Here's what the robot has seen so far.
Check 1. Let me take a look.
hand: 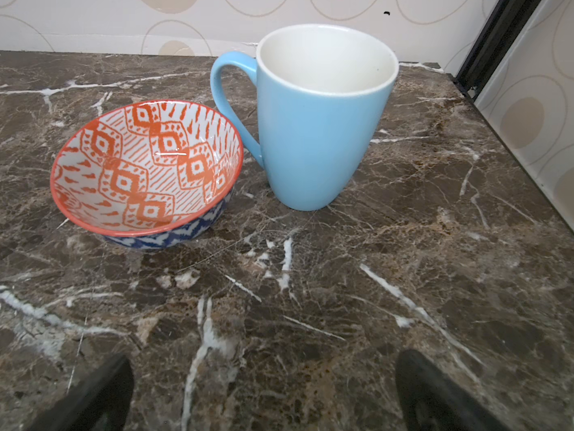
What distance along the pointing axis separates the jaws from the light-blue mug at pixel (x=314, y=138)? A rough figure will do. around 97 millimetres
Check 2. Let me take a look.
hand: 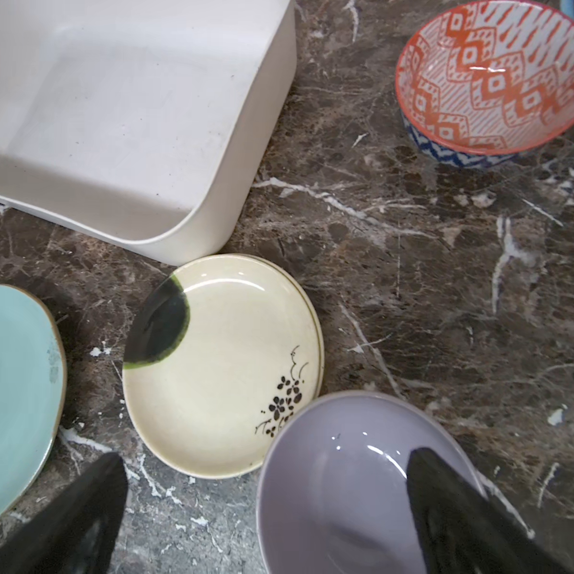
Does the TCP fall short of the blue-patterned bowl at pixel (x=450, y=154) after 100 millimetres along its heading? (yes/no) yes
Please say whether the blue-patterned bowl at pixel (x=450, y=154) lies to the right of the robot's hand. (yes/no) yes
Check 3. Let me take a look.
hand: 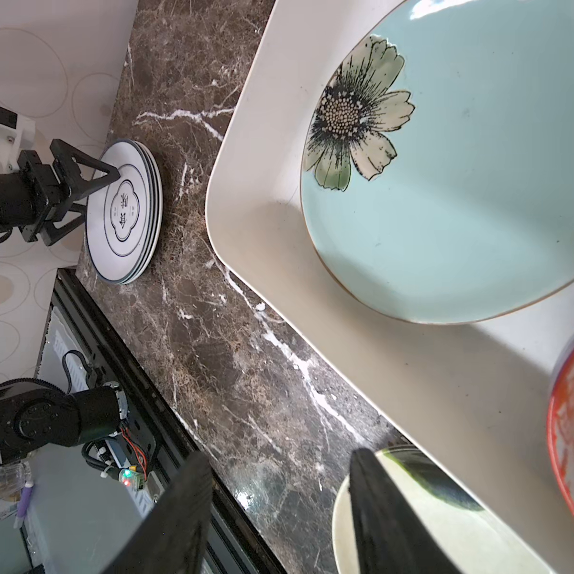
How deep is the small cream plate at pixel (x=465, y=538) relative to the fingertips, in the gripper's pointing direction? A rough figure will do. around 55 millimetres
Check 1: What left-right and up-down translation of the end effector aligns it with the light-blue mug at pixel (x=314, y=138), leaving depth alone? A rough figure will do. 31 millimetres to the right and 51 millimetres up
